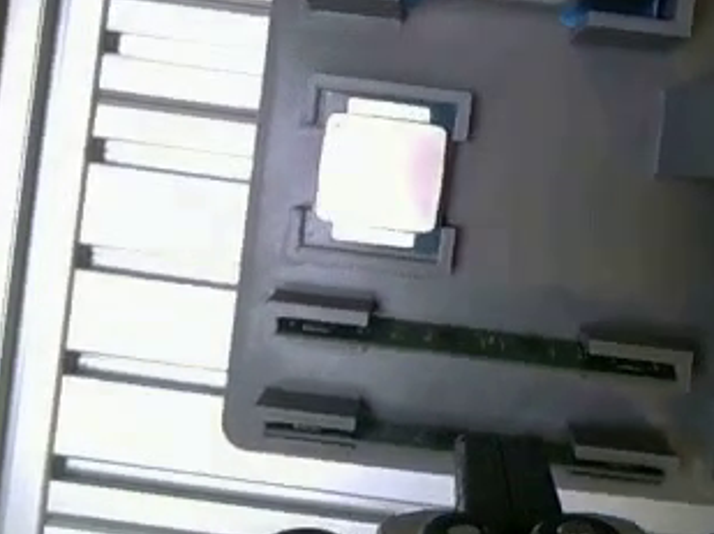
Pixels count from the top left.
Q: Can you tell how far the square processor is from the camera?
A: ~0.311 m
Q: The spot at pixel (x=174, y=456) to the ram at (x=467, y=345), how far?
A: ~0.119 m
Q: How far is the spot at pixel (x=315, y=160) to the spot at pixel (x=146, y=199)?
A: ~0.067 m
